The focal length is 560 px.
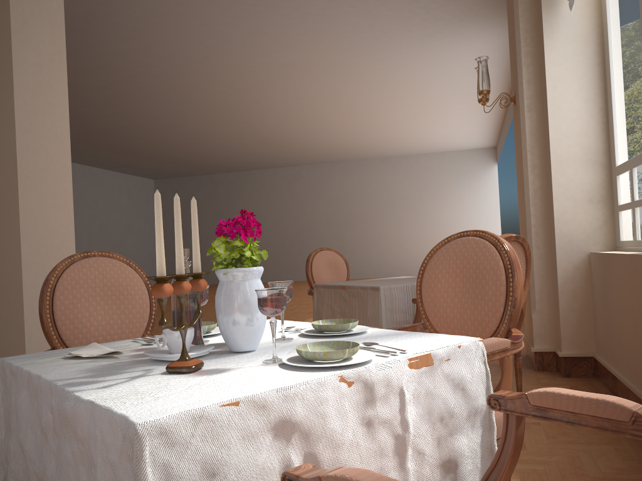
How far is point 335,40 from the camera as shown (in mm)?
8139

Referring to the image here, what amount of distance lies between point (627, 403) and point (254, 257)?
71 cm

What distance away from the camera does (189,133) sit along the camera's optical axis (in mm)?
13517

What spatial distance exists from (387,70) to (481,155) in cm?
903

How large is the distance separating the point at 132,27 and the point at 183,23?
68cm

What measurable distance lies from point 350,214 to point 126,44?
1170cm

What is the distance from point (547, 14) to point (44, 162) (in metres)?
4.20

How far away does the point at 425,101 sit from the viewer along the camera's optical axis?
1174cm

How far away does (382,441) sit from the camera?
0.97 m

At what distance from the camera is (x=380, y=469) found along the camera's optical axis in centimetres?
97

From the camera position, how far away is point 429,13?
738cm

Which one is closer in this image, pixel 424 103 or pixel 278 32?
pixel 278 32

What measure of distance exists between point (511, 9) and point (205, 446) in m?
4.15

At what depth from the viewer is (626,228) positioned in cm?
327

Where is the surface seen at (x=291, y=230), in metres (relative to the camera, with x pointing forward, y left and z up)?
(19.39, 1.04, 0.60)

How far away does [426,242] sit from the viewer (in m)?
18.2

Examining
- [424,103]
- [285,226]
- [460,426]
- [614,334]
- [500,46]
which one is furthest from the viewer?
[285,226]

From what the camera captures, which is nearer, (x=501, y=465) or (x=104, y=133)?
(x=501, y=465)

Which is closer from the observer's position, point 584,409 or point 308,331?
point 584,409

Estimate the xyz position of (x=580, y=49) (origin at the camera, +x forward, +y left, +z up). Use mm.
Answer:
(3550, -1659, 1262)

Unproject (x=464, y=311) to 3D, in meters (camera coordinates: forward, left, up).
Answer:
(1.80, -0.46, -0.21)

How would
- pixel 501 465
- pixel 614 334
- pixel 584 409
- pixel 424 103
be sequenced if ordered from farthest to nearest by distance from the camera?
pixel 424 103, pixel 614 334, pixel 501 465, pixel 584 409

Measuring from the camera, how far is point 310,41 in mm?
8139
